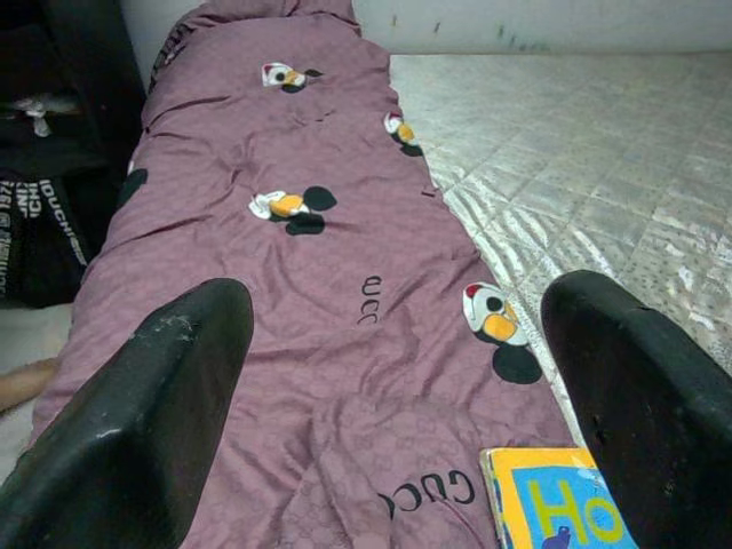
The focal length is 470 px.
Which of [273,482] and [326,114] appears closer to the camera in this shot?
[273,482]

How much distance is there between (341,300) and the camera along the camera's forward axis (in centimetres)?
52.6

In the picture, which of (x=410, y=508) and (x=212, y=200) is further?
(x=212, y=200)

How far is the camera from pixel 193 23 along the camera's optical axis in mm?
1052

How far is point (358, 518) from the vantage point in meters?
0.310

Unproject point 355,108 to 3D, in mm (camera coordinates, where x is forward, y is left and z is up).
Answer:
(881, 27, 315)

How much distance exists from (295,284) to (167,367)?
0.485 m

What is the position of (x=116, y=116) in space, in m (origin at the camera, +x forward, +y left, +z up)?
(0.992, 0.543, 0.339)

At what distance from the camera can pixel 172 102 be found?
0.866 m

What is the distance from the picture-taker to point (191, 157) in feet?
2.445

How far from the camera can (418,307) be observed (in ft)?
1.708

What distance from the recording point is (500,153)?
0.843 meters

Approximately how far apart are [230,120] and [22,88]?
1.289 ft

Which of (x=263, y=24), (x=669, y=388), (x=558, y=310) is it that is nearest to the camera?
(x=669, y=388)

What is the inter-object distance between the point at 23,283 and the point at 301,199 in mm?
701

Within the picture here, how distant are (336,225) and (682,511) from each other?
1.916 feet

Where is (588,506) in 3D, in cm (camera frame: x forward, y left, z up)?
(35.9, -17.0, -18.0)

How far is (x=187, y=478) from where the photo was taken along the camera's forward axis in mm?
71

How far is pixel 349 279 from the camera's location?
0.551 metres

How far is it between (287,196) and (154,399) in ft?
2.070

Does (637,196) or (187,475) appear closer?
(187,475)

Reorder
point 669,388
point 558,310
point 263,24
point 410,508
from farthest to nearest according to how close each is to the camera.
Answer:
1. point 263,24
2. point 410,508
3. point 558,310
4. point 669,388

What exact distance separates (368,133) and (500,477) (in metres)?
0.617
